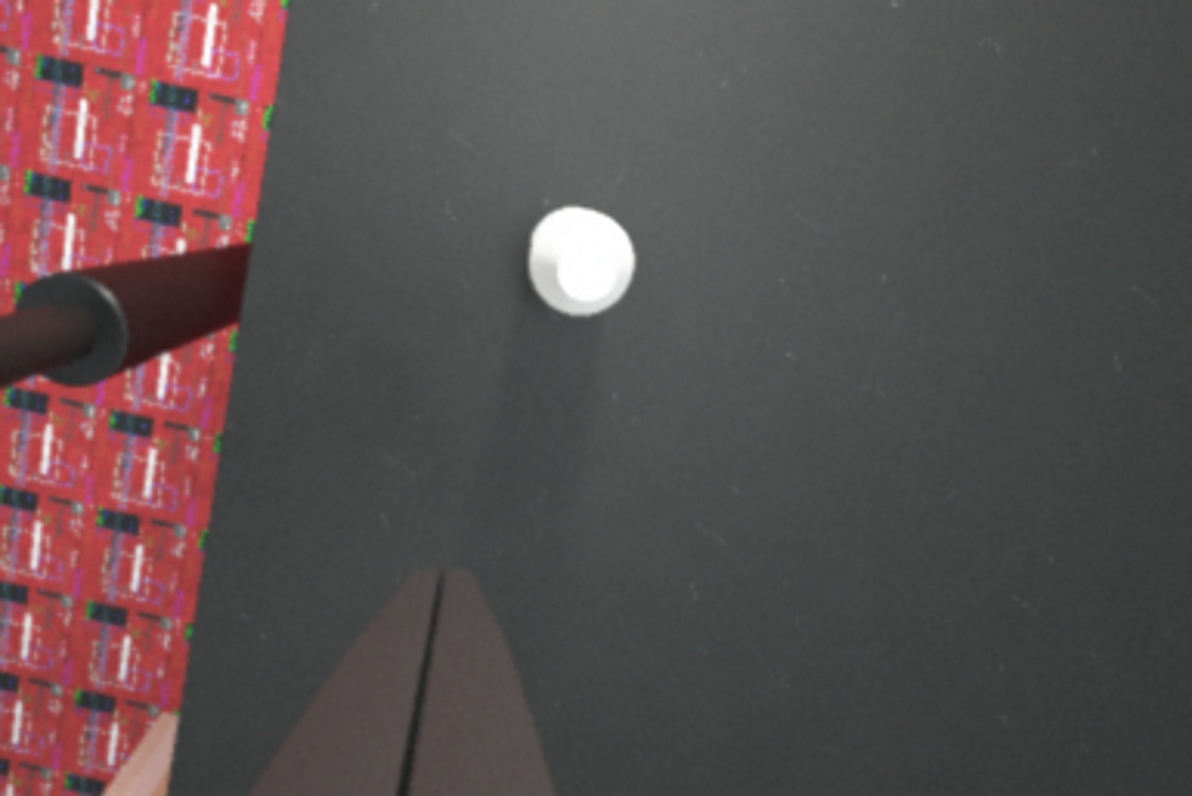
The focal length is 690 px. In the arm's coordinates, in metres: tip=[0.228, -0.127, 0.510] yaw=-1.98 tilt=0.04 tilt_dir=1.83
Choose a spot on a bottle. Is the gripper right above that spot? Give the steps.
Bottle: at (580, 261)
Spot straight below the gripper: (512, 274)
Offset right in the picture ≈ 0.040 m
Offset up in the picture ≈ 0.024 m
Picture right, in the arm's axes = (cos(yaw), sin(yaw)) = (cos(-1.98), sin(-1.98)) = (-0.398, -0.917)
Picture up, in the arm's axes = (-sin(yaw), cos(yaw)) = (0.917, -0.398)
Move = offset right × picture right + offset up × picture up = 0.040 × (-0.398, -0.917) + 0.024 × (0.917, -0.398) = (0.006, -0.046) m
New position = tip + move = (0.228, -0.127) + (0.006, -0.046) = (0.234, -0.173) m
Distance to move = √(0.006² + (-0.046)²) = 0.046 m
Lined up (within 0.02 m)? 0.046 ≥ 0.02, so no
